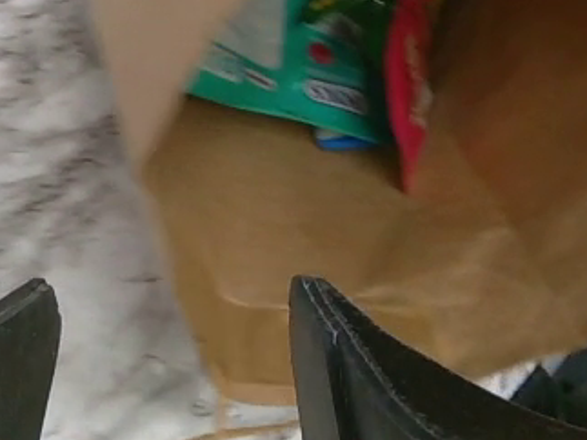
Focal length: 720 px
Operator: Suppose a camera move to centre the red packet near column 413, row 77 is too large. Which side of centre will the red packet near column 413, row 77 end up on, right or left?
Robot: left
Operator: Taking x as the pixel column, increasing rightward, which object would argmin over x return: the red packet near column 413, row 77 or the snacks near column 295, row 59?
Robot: the snacks
